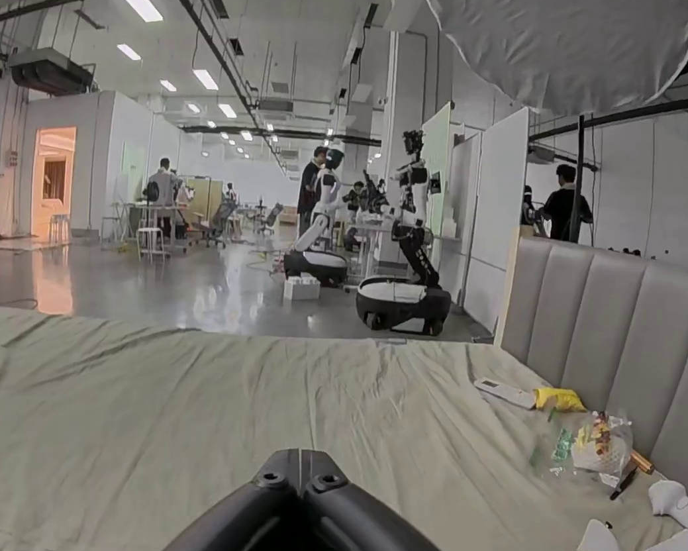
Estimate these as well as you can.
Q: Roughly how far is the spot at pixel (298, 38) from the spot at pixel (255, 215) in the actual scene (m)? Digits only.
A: 3.76
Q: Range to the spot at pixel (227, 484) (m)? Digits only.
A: 0.42
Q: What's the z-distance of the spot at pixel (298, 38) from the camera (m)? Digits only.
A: 6.58
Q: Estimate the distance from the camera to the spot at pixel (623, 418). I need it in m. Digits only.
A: 0.57
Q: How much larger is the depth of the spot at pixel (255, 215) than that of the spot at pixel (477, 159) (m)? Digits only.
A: 3.19
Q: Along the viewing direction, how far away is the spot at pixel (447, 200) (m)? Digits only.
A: 4.02
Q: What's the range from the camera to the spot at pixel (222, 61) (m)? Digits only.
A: 6.18
